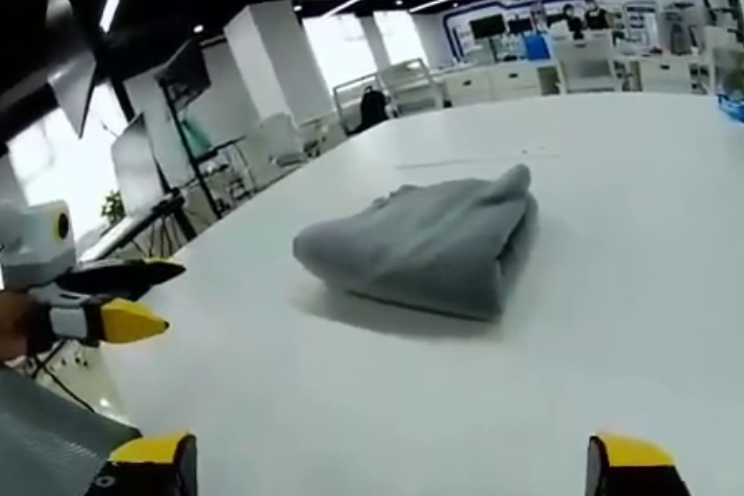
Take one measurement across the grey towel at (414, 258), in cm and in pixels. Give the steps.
Actual span ≈ 19.1 cm
Edge pixels: (318, 276), (523, 238)
Span in the image = √((523 - 318)² + (276 - 238)²) = 208 px
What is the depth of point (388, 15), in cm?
532.5
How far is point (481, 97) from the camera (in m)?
2.49
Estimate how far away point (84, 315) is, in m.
0.19
